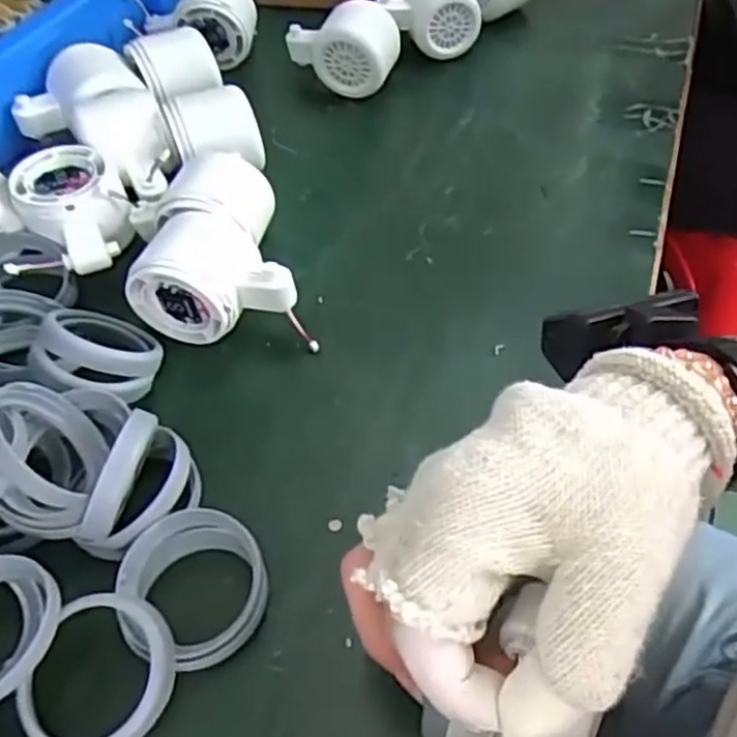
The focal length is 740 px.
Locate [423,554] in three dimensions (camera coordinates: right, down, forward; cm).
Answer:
(1.7, 5.4, 21.8)

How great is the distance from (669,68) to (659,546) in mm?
520

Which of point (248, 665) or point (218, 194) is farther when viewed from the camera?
point (218, 194)

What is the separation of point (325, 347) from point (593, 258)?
0.182 metres

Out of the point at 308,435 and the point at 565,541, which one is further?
the point at 308,435

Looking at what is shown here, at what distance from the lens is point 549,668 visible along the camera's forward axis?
0.199 meters

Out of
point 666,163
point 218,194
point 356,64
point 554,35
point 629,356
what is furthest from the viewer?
point 554,35

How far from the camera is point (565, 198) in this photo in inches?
19.43

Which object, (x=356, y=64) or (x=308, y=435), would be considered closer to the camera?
(x=308, y=435)

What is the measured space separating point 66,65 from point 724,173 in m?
0.703

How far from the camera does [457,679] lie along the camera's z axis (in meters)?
0.215

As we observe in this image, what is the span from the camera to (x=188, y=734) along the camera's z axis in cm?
30.9

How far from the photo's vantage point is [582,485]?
0.701ft

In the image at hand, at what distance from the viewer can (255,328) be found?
0.449 meters

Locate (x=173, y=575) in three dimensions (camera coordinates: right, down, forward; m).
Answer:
(-0.085, 0.092, 0.356)

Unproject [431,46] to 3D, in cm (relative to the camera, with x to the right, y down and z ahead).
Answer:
(5.3, -27.0, 60.7)

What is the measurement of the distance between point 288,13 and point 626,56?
309mm

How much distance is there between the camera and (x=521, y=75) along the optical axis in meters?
0.588

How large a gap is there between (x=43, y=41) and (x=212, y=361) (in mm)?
291

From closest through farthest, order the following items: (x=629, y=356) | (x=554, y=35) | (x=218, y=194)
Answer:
(x=629, y=356)
(x=218, y=194)
(x=554, y=35)

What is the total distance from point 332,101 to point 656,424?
0.453 metres

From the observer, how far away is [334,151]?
55.0 cm

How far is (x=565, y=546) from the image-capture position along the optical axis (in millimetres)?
212
